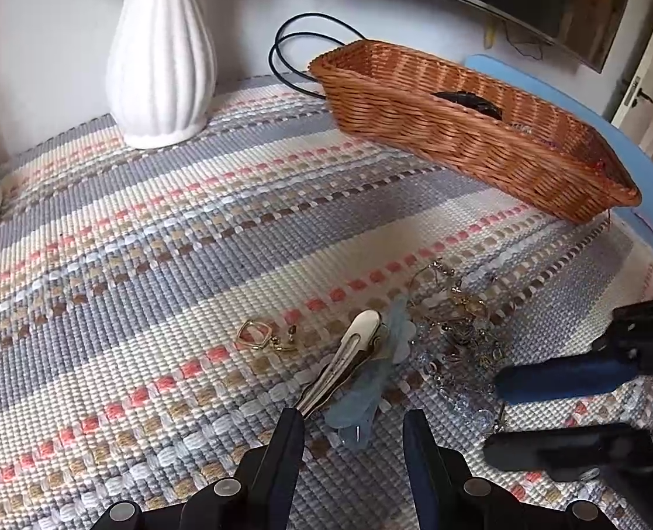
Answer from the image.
From the camera's viewpoint, the farther of the silver clasp at (348, 349) and the white vase at (162, 48) is the white vase.
For the gold earring at (262, 334) versus the wicker basket at (481, 141), closer to the camera is the gold earring.
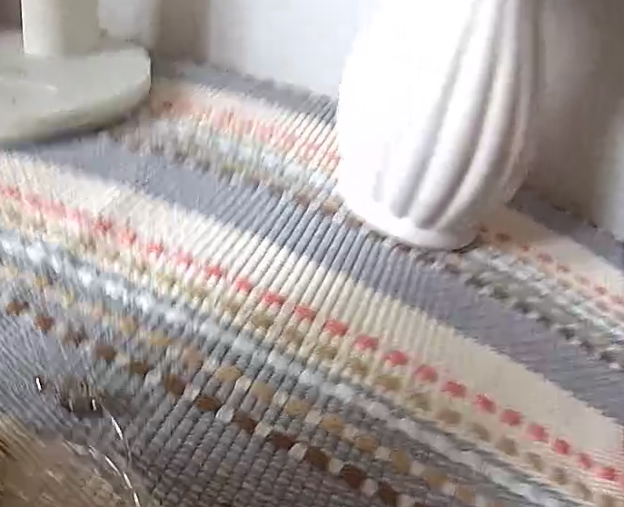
From the camera's viewpoint, the farther of the spot at (386, 195) and the spot at (58, 458) is the spot at (386, 195).
For the spot at (354, 297) versus the spot at (123, 46), closer to the camera is the spot at (354, 297).
